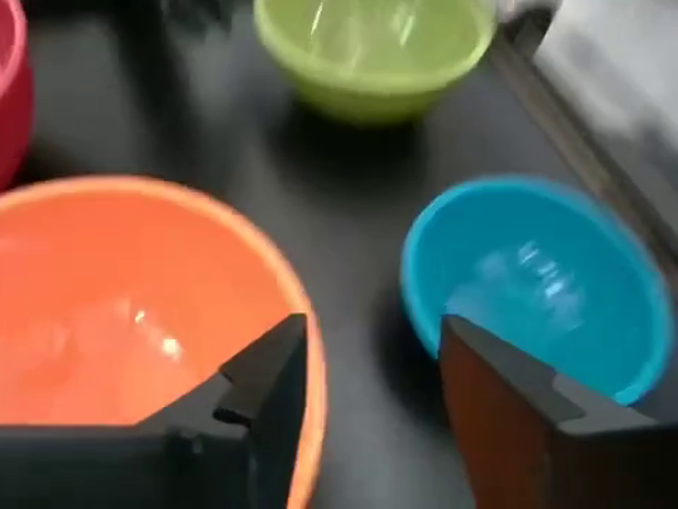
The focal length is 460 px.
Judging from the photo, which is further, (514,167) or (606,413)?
(514,167)

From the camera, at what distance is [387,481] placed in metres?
0.282

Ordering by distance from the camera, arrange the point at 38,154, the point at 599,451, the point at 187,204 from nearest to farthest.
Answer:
the point at 599,451
the point at 187,204
the point at 38,154

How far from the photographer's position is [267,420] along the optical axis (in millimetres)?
63

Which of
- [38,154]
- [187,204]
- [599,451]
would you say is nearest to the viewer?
[599,451]

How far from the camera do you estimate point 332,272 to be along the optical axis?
357 millimetres

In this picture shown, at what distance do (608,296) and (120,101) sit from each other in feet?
1.498

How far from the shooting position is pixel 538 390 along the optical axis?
6.9 cm

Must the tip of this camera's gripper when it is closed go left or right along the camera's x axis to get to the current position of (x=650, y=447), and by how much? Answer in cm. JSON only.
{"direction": "right", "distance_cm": 2.4}

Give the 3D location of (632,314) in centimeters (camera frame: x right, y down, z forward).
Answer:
(19.0, 3.9, 30.1)

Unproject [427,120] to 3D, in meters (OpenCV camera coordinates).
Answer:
(0.088, -0.134, 0.463)

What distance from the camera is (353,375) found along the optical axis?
31.7 cm

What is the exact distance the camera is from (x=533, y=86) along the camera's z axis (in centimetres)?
50.5

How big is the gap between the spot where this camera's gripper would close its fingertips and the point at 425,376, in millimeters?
228

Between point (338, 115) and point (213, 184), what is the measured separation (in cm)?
13.4

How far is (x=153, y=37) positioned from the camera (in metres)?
0.504

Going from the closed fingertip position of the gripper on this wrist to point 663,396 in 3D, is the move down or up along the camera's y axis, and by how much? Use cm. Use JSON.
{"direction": "down", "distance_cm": 8.2}

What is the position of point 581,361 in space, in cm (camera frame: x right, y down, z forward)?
(16.1, 7.1, 31.0)

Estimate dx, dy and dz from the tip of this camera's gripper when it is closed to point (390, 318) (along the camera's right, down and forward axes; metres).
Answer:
(0.031, 0.029, 0.233)

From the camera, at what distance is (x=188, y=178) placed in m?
0.397

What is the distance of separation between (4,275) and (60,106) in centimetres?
22.8

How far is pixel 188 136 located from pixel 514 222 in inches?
11.68

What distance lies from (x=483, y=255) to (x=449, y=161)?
0.387 feet

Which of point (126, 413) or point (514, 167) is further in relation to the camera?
point (514, 167)

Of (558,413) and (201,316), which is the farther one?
(201,316)

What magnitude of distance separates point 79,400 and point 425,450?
219 millimetres

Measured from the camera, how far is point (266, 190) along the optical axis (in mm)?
396
